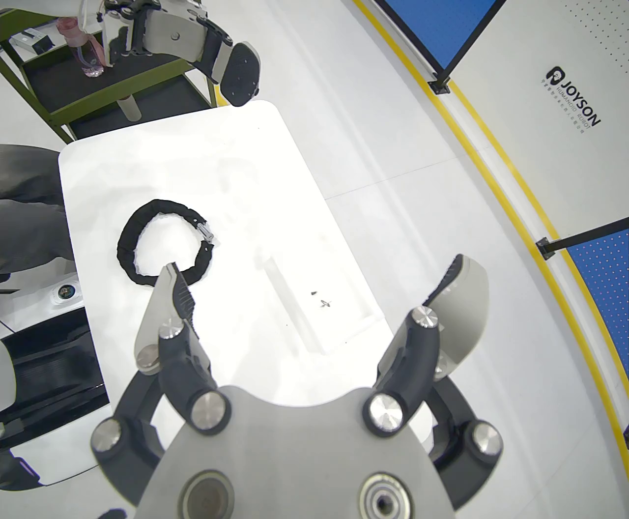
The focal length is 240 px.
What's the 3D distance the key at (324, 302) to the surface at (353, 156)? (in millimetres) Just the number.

1251

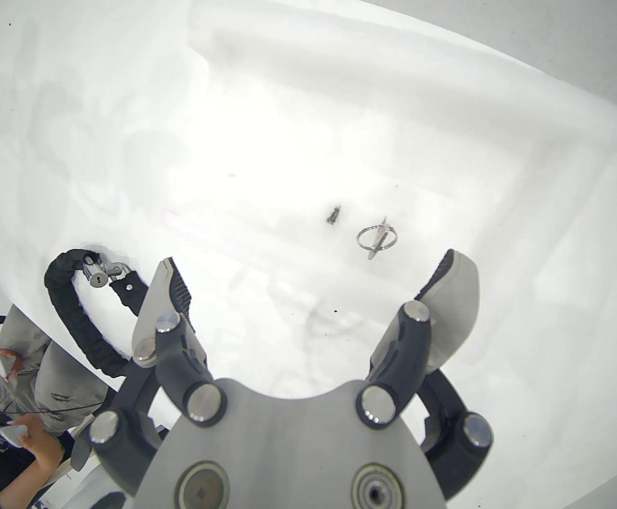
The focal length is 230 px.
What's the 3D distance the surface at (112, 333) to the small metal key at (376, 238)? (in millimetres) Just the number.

407

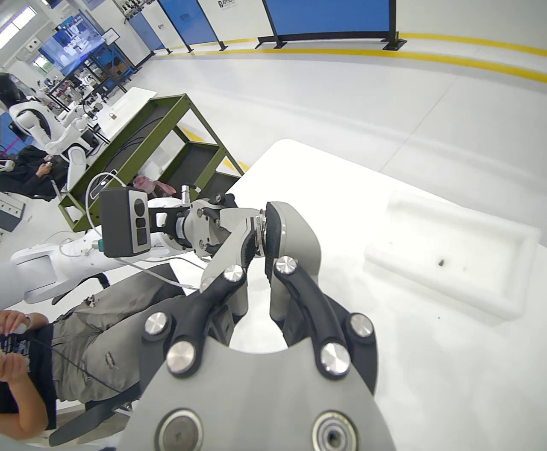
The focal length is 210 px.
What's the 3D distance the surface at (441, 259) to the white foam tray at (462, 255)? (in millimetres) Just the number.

36

